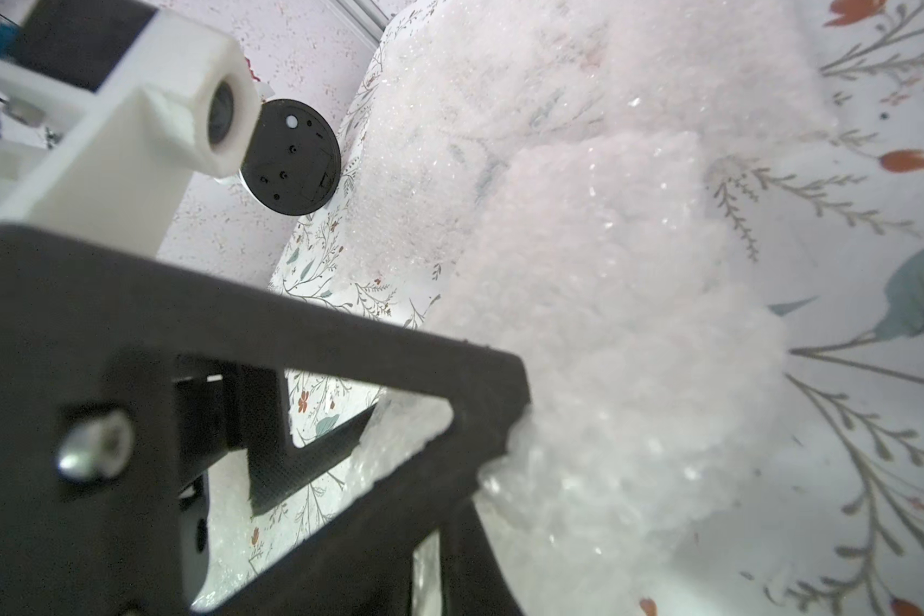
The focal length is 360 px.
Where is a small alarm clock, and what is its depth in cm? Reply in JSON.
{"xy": [290, 156], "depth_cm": 41.1}
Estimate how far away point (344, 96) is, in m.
0.601
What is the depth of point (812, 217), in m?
0.122
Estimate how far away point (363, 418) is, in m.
0.139
